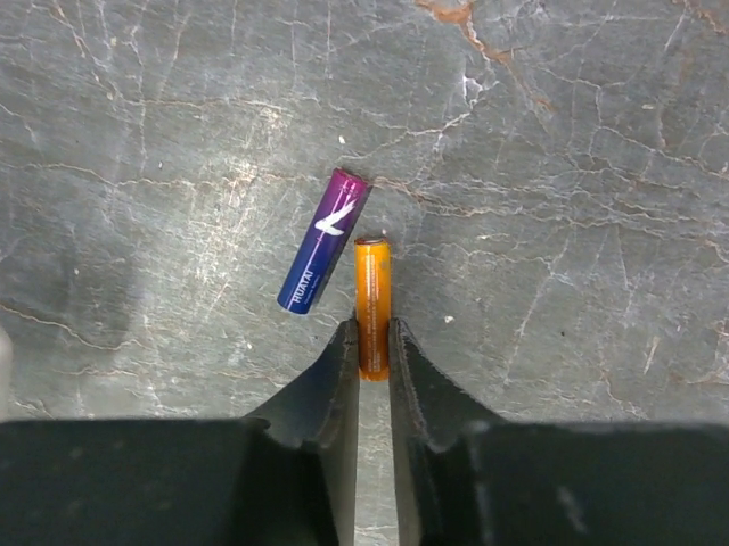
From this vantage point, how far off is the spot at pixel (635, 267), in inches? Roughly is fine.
6in from the camera.

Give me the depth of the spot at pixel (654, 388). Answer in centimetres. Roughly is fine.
16cm, roughly.

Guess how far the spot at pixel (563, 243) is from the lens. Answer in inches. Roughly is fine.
6in.

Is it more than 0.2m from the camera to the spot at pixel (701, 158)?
no

